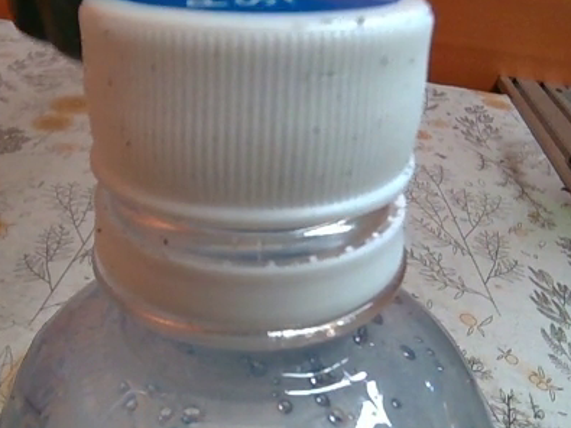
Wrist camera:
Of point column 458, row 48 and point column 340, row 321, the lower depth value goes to point column 340, row 321.
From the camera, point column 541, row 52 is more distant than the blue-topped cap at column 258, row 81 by 588 mm.
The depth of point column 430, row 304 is 284 mm.
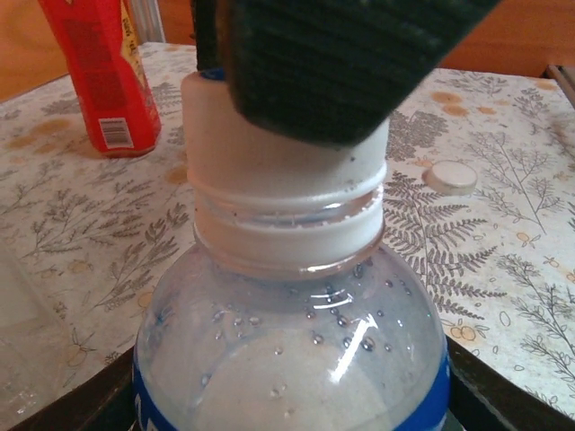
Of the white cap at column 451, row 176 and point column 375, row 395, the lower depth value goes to point column 375, row 395.
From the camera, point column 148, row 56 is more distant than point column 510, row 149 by 258 mm.
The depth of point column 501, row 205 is 285 mm.
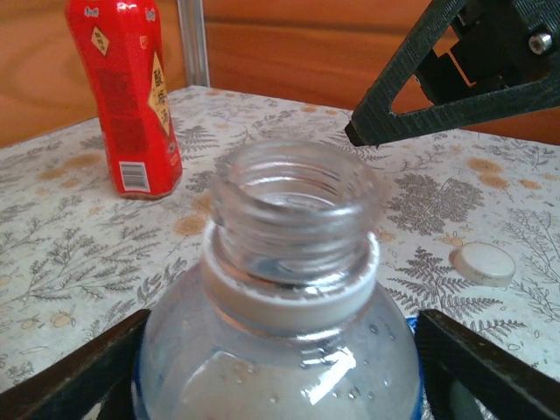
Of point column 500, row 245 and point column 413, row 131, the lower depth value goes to point column 413, row 131.
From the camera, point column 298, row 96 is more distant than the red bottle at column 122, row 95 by 388 mm.
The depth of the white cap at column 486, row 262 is 251 mm.
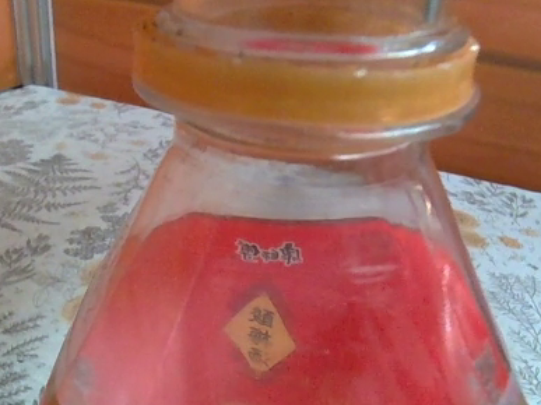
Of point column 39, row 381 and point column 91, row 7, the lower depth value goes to point column 39, row 381.
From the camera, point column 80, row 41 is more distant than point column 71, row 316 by 437 mm.
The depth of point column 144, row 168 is 537 mm.
